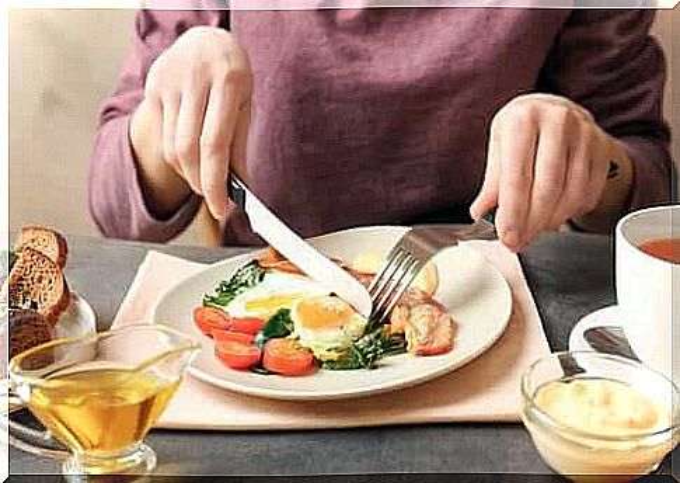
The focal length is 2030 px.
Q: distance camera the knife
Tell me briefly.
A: Roughly 1.49 m from the viewpoint.
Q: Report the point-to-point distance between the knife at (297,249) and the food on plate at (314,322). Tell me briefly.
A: 0.10 m
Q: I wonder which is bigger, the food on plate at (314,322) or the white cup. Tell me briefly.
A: The food on plate wins.
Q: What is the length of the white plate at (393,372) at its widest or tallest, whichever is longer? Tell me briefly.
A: Looks like 0.25 m.
